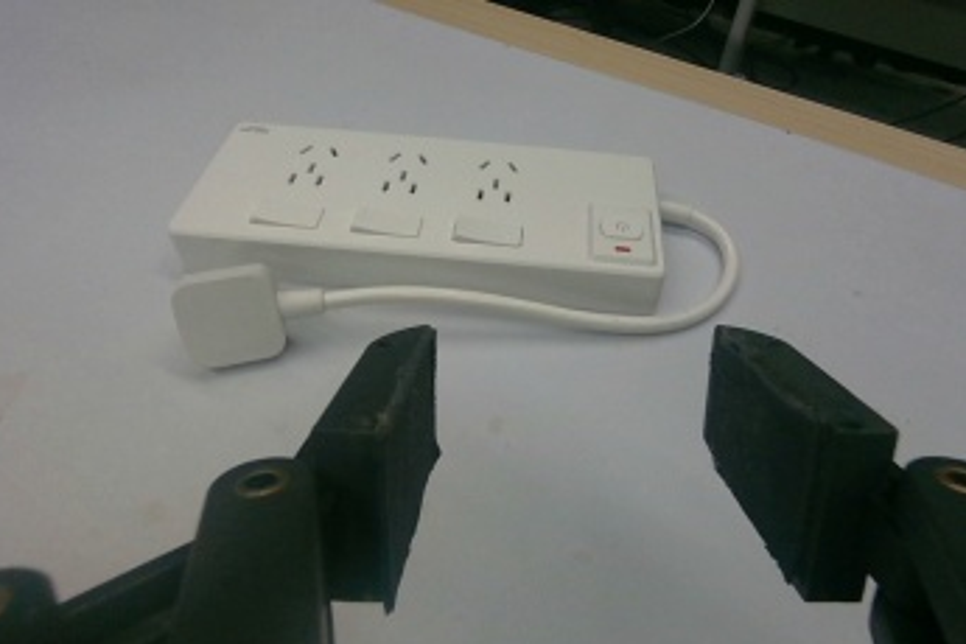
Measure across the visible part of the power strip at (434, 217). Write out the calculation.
Actual size ≈ 21.0 cm
Edge pixels: (191, 195), (659, 238)
Size in the image = √((659 - 191)² + (238 - 195)²) = 470 px
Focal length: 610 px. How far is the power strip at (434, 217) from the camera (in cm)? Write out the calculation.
Depth = focal length · actual size / size in the image = 610 · 21.0 / 470 = 27.3 cm
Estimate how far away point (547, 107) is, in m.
0.38
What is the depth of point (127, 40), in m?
0.41
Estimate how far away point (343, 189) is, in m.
0.28
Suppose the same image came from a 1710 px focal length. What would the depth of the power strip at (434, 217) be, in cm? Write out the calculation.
Depth = focal length · actual size / size in the image = 1710 · 21.0 / 470 = 76.4 cm
